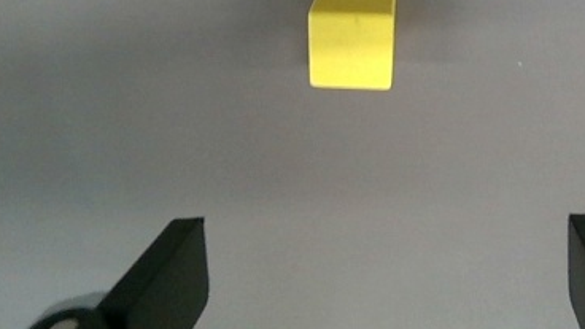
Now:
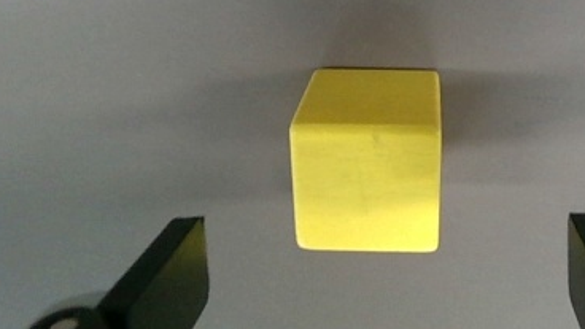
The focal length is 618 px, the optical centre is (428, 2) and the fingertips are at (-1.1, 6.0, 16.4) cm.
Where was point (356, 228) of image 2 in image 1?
[345, 74]
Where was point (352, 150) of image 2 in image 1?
[343, 26]
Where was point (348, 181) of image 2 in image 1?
[341, 46]
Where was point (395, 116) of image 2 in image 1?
[367, 7]
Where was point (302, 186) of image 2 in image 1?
[315, 49]
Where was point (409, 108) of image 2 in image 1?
[376, 4]
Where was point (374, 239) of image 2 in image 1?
[354, 81]
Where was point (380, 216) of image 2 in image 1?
[359, 69]
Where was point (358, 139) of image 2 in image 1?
[346, 19]
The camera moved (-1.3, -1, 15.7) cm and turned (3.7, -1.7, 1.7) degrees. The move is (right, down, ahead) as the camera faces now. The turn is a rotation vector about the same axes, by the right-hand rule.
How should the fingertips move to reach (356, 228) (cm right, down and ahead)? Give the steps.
Match in image 1: (345, 74)
Lens distortion: small
Corrected for the turn = (345, 74) rotated by (-3.7, 1.7, -1.7) degrees = (366, 117)
Disparity in y = 117 - 228 = -111 px
Pixels from centre = 117 - 2 = 115 px
Depth = (focal length * move down - pixels from centre * move ahead) / disparity = (618 * (-1) - 115 * 15.7) / (-111) = (-618 - 1805.5) / (-111) = -2423.5 / (-111) = 21.8 cm
Right of the camera = (x - centre x) * depth / focal length = (356 - 428) * 21.8 / 618 = -2.5 cm
Down from the camera = (y - centre y) * depth / focal length = (228 - 2) * 21.8 / 618 = 8.0 cm
Offset = (right, down, depth) - fingertips = (-2.5, 8.0, 21.8) - (-1.1, 6.0, 16.4) = (-1.4, 2.0, 5.4) cm
Would the fingertips close on that exact spot? no
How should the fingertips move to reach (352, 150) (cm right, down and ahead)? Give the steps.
Match in image 1: (343, 26)
Lens distortion: small
Corrected for the turn = (343, 26) rotated by (-3.7, 1.7, -1.7) degrees = (363, 68)
Disparity in y = 68 - 150 = -82 px
Pixels from centre = 68 - 2 = 66 px
Depth = (focal length * move down - pixels from centre * move ahead) / disparity = (618 * (-1) - 66 * 15.7) / (-82) = (-618 - 1036.2) / (-82) = -1654.2 / (-82) = 20.2 cm
Right of the camera = (x - centre x) * depth / focal length = (352 - 428) * 20.2 / 618 = -2.5 cm
Down from the camera = (y - centre y) * depth / focal length = (150 - 2) * 20.2 / 618 = 4.8 cm
Offset = (right, down, depth) - fingertips = (-2.5, 4.8, 20.2) - (-1.1, 6.0, 16.4) = (-1.4, -1.2, 3.8) cm
Would the fingertips close on that exact spot? no
